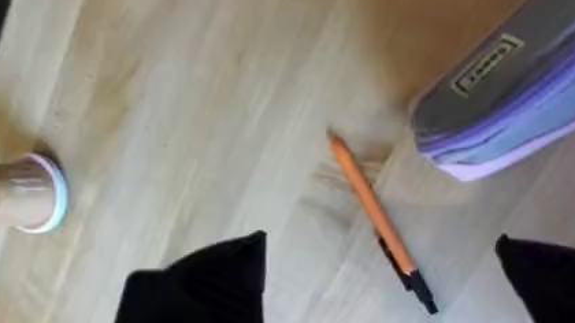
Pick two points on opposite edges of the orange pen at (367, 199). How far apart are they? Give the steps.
True span ≈ 15.3 cm
Edge pixels: (330, 133), (432, 313)
Span in pixels = sqrt((432 - 330)^2 + (313 - 133)^2) = 207 px
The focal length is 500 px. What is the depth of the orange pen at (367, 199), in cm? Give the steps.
Depth = focal length * true span / span in pixels = 500 * 15.3 / 207 = 37.0 cm
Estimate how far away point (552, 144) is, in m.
0.323
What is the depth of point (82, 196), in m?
0.487
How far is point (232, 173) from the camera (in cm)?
41.9
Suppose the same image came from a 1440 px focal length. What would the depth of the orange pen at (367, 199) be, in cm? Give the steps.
Depth = focal length * true span / span in pixels = 1440 * 15.3 / 207 = 106.4 cm
